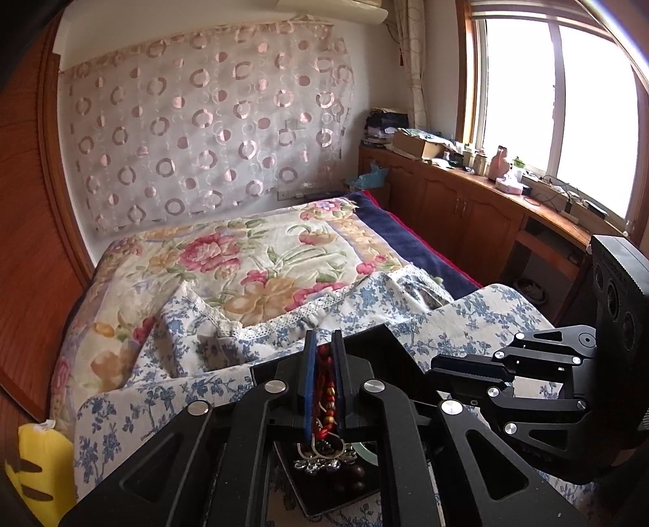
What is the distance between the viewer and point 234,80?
127.9cm

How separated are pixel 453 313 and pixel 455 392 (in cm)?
20.8

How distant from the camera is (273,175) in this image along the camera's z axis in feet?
6.064

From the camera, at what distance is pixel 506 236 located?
3.438 feet

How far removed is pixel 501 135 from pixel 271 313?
1.926 meters

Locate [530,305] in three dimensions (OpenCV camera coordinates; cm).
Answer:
(34.8, 5.0, 31.4)

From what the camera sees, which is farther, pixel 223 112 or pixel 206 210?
pixel 206 210

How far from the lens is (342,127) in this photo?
5.903 ft

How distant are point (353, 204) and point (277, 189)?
868mm

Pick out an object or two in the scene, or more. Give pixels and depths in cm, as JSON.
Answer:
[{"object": "rose-patterned quilt", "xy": [251, 260], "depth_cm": 91.8}]

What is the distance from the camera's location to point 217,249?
976 millimetres

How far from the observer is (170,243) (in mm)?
1008

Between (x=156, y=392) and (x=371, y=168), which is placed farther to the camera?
(x=371, y=168)

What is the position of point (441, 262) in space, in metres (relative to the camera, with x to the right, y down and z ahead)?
(0.458, -0.053, 0.905)

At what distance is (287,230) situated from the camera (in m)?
1.105

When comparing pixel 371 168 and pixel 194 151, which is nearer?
pixel 194 151

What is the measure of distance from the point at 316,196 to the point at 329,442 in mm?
2022

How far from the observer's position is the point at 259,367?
0.610 ft
